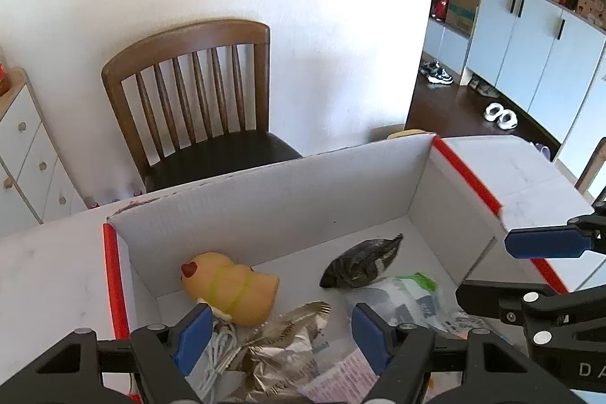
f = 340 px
**If a robot sorting these two by position mixed up its rule and ordered them right-to-left instead of left-to-right, which comes first, the yellow duck toy or the pink packet at pixel (344, 379)?**
the pink packet

**To close the gap between the pink packet at pixel (344, 379) and the yellow duck toy by moving only the pink packet at pixel (344, 379), which way should the arm slide it in the image, right or left?**
left

**With image rows numbered from the top starting at zero, is the row number of the silver foil packet at pixel (286, 348) larger than that of the yellow duck toy?**
yes

**Would the white-and-green pouch have to move leftward in the picture to reach its centre?**
yes

